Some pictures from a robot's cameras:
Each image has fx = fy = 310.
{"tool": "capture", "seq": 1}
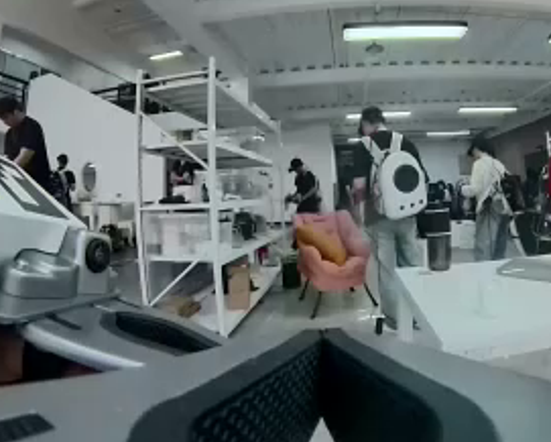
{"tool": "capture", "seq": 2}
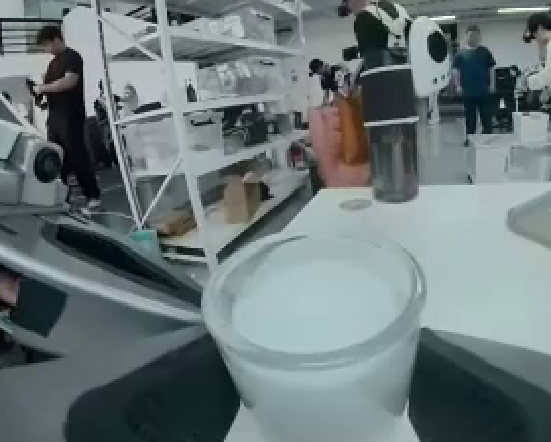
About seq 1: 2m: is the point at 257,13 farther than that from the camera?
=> Yes.
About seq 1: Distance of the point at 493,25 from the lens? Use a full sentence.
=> The distance from the camera to the point at 493,25 is 2.55m.
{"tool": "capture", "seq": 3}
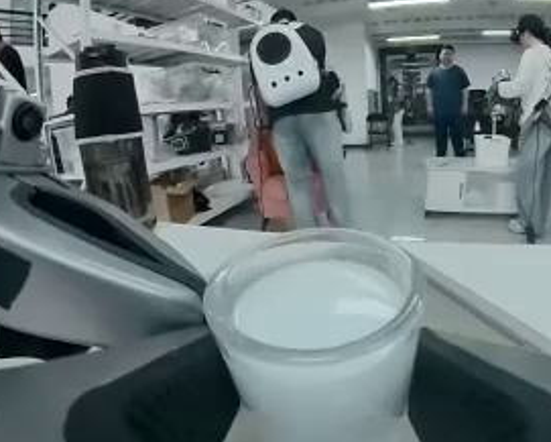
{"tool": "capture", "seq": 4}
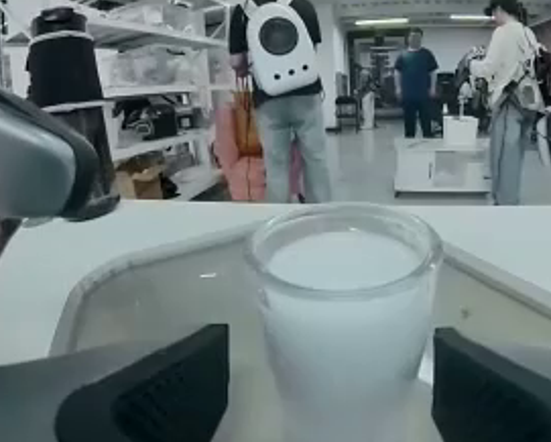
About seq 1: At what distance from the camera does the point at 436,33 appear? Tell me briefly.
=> The depth at the point at 436,33 is 2.32m.
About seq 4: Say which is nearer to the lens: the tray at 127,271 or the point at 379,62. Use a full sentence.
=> Between the tray at 127,271 and the point at 379,62, the one that comes first in depth is the tray at 127,271.
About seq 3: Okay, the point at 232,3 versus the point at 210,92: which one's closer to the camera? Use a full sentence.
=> Of the point at 232,3 and the point at 210,92, the camera is closer to the point at 210,92.
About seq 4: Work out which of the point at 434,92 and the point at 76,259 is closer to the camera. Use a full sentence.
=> Of the two, the point at 434,92 and the point at 76,259, the one nearest the camera is the point at 76,259.
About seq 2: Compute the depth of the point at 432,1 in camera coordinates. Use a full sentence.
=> The distance from the camera to the point at 432,1 is 4.47m.
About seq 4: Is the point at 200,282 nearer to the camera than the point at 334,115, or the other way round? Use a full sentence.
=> Weighing the point at 334,115 against the point at 200,282 for camera distance, the nearer is the point at 200,282.
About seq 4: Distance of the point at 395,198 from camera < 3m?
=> Yes.
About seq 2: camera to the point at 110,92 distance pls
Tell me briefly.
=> The point at 110,92 sits 1.83m from the camera.
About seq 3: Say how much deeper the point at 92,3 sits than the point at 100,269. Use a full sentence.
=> Taking the point at 100,269 as the reference, the point at 92,3 is farther away by 1.73m.
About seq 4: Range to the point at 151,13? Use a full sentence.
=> The estimated depth of the point at 151,13 from the camera is 2.06m.
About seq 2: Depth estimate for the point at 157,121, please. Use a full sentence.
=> Relative to the camera, the point at 157,121 sits at a depth of 1.88m.
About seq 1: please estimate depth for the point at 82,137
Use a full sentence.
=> The distance between the camera and the point at 82,137 comes out to 6.06m.
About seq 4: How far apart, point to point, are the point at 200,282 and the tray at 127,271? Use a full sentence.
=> The actual distance between the point at 200,282 and the tray at 127,271 is close to 0.07m.
